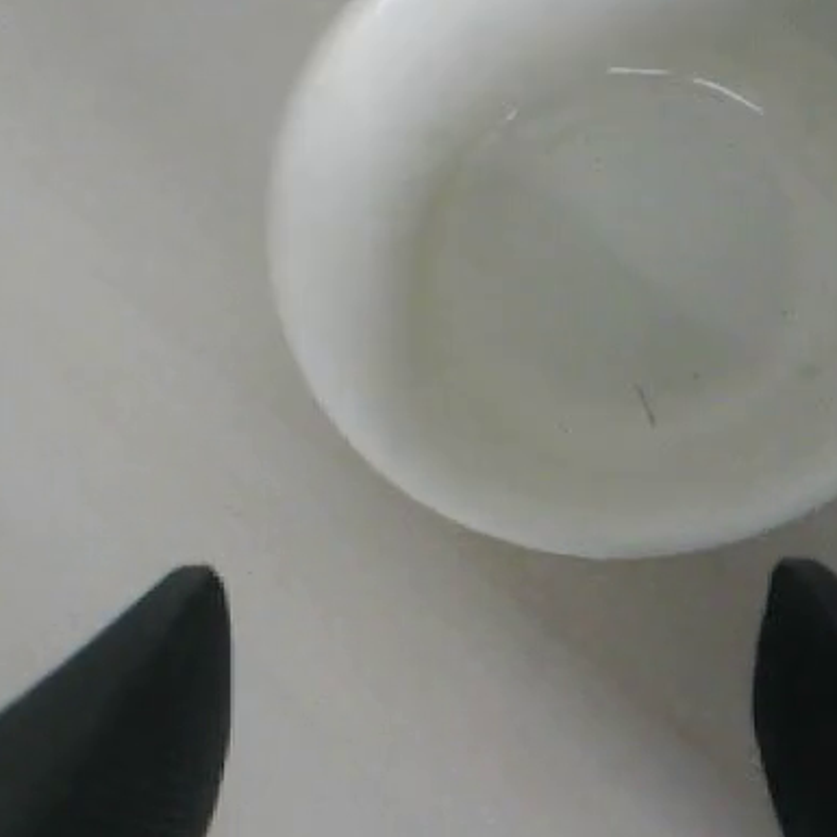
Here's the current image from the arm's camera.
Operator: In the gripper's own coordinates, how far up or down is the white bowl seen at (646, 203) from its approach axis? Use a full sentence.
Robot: In the gripper frame, the vertical correction needed to align with the white bowl seen at (646, 203) is 21 millimetres up.
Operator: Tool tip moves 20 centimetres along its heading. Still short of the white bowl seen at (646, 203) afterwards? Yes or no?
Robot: No
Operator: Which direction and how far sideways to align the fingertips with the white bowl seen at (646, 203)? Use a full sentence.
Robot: Laterally, the white bowl seen at (646, 203) lies away from the gripper tips by 35 millimetres right.
